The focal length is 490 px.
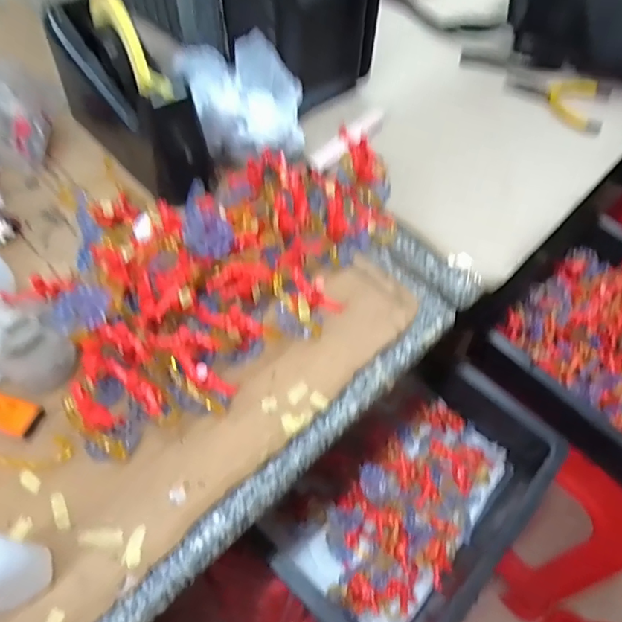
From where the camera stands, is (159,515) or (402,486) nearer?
(159,515)

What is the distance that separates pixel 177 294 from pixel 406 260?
8.37 inches

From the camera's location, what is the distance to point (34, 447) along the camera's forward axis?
33.4cm

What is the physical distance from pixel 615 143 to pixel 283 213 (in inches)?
16.11

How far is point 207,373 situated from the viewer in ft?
1.056

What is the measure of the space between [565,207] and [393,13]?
1.236ft

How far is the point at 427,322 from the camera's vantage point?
42.2 cm

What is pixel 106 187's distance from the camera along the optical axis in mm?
465

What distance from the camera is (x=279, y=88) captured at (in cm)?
50.2

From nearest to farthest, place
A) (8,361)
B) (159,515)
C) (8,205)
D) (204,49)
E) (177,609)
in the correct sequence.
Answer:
1. (159,515)
2. (8,361)
3. (8,205)
4. (204,49)
5. (177,609)

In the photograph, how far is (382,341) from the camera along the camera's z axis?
1.297ft

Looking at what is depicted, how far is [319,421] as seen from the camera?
0.361 metres

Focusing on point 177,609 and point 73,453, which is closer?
point 73,453

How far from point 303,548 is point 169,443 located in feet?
0.901

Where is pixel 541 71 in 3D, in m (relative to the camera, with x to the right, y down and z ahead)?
(0.298, -0.308, 0.643)

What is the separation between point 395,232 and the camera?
473 mm

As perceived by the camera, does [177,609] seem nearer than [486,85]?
No

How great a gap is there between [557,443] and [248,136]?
1.478ft

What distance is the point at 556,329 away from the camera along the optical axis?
25.58 inches

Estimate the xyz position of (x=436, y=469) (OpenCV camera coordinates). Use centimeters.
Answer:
(14.8, 18.8, 56.5)

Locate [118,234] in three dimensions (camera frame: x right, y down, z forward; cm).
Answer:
(-16.7, -6.5, 44.1)

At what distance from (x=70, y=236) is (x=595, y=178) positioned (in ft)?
1.724

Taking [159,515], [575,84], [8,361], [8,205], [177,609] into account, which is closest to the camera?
[159,515]
